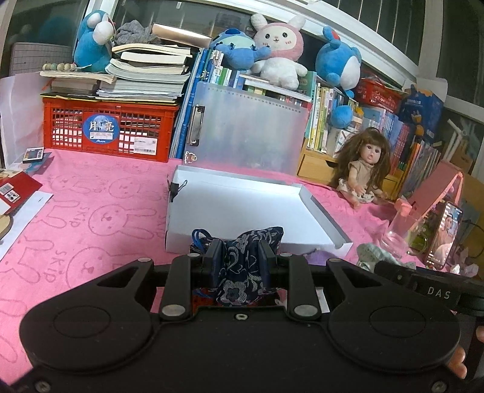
Suppose the planner mirrors the frame horizontally. Which side, right or left, holds the red crate at pixel <106, 127>? Answer: Right.
Which is safer from a crop that removes the top part of the photo, the translucent clip folder or the dark blue floral cloth pouch? Answer: The dark blue floral cloth pouch.
Suppose the photo fades out column by column, beginning on the right. Is the red crate at pixel <106, 127> gone before the middle of the picture? Answer: No.
